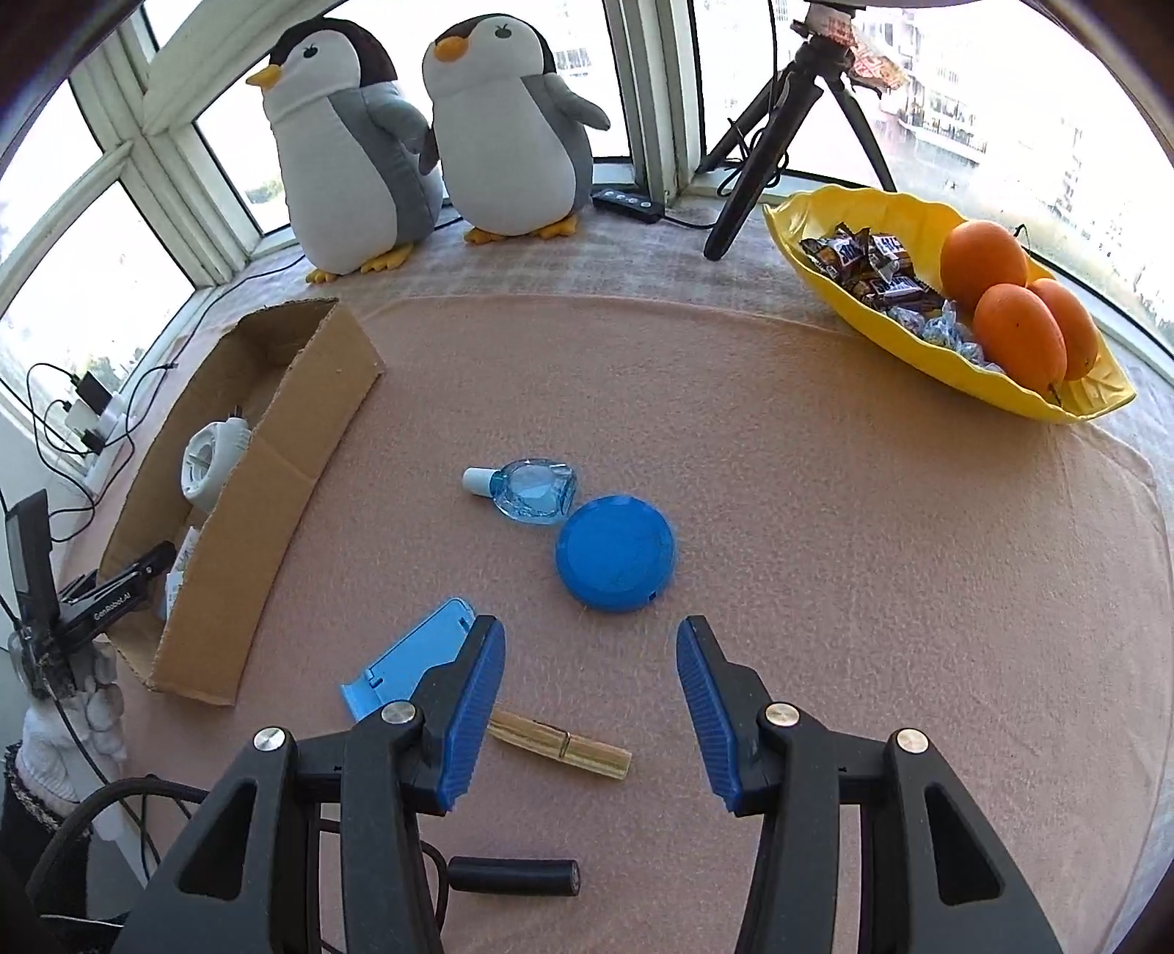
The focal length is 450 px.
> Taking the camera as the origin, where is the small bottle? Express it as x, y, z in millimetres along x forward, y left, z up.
(201, 27, 9)
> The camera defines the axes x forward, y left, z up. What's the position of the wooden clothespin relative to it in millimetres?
(152, 10, -89)
